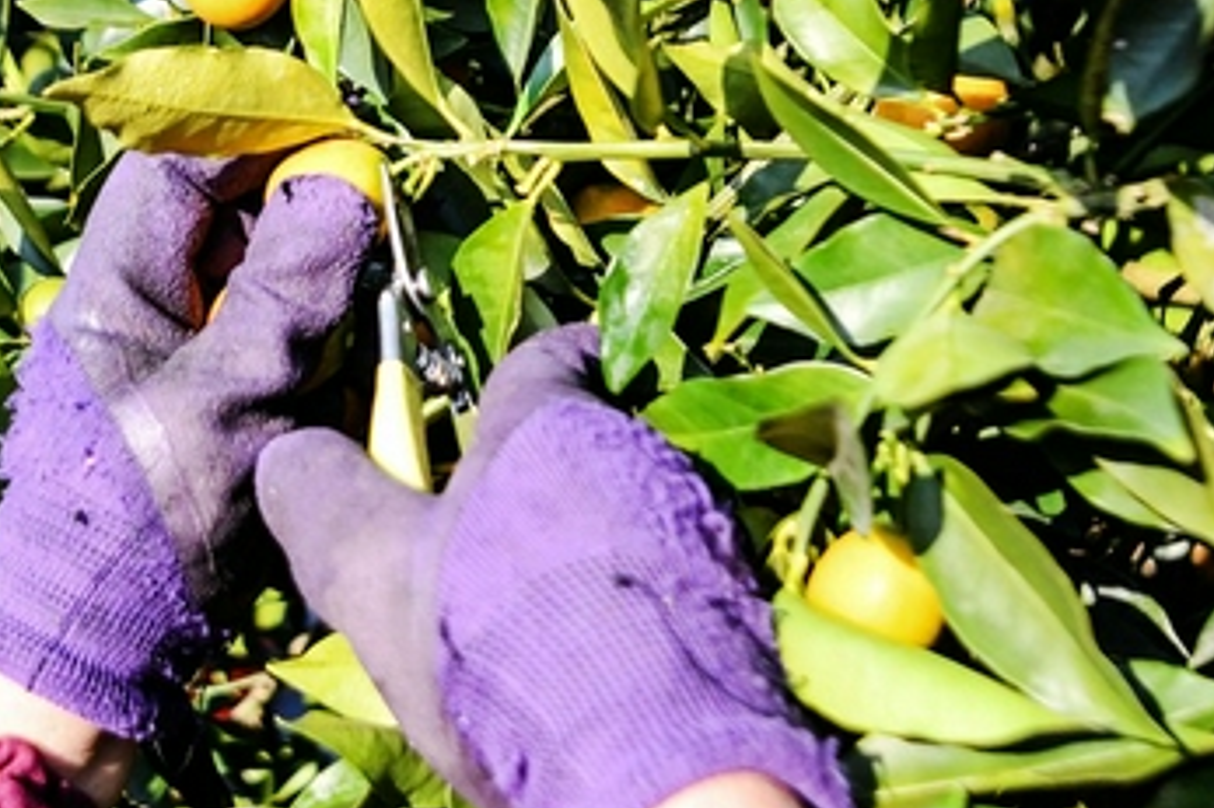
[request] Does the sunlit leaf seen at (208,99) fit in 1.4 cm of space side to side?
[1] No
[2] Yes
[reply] 1
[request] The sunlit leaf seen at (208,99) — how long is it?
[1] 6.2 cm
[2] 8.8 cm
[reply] 2
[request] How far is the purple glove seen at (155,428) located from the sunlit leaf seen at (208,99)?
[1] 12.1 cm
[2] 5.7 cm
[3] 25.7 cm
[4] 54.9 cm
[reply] 1
